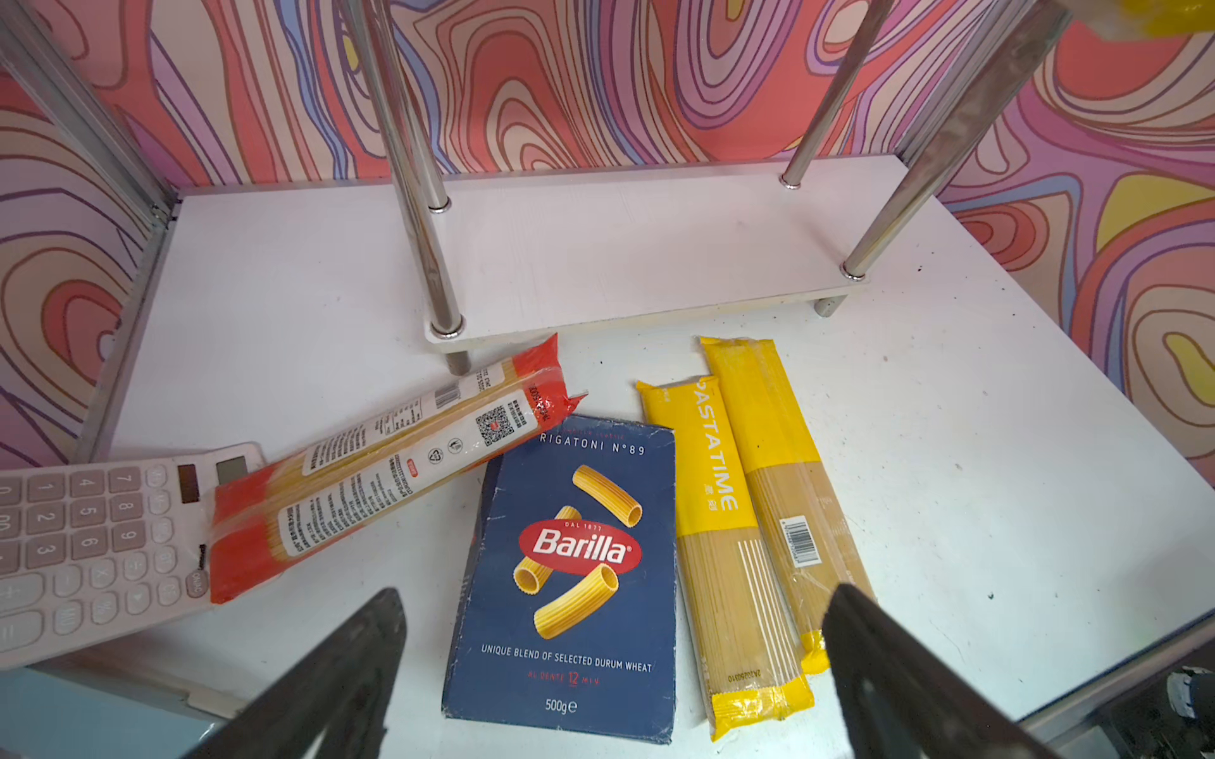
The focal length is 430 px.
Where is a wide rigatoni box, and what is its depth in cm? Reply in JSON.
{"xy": [563, 641], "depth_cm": 27.1}
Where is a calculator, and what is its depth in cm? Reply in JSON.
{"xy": [116, 578], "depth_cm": 28.1}
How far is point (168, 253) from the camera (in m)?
0.465
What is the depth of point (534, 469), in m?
0.329
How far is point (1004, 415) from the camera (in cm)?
51.0
